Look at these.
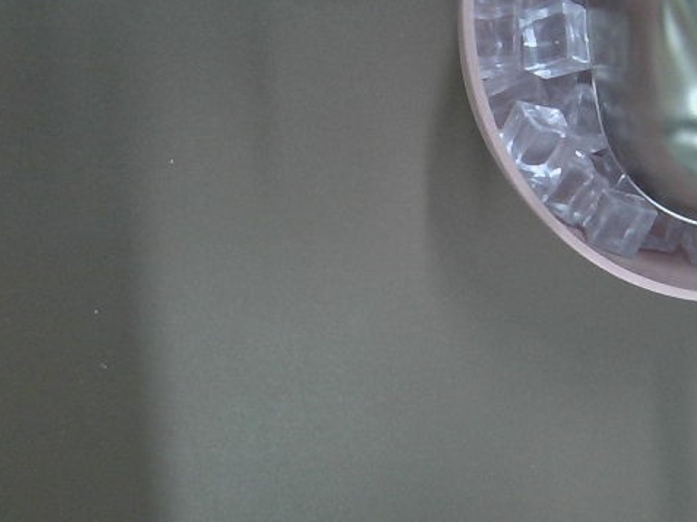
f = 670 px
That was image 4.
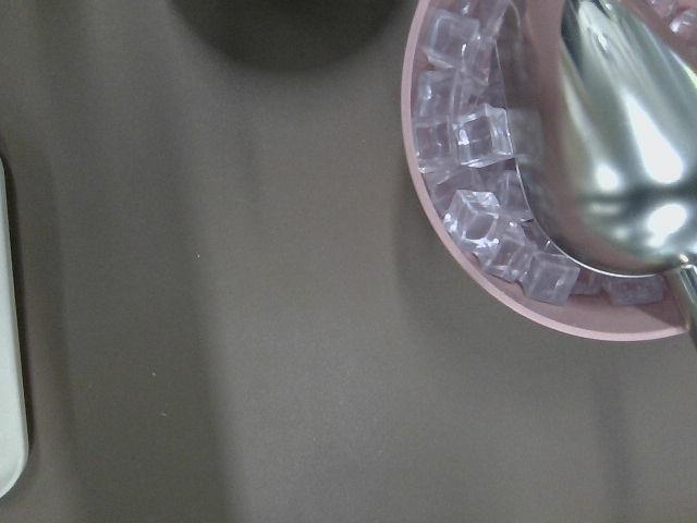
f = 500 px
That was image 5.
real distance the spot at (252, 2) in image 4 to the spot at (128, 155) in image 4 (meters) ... 0.086
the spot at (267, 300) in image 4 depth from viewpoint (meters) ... 0.313
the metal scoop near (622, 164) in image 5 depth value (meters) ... 0.207
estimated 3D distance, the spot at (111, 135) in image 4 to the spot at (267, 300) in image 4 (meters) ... 0.099
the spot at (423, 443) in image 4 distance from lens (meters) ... 0.331
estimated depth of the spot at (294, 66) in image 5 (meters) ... 0.283
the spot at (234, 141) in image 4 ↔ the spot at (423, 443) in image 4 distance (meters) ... 0.170
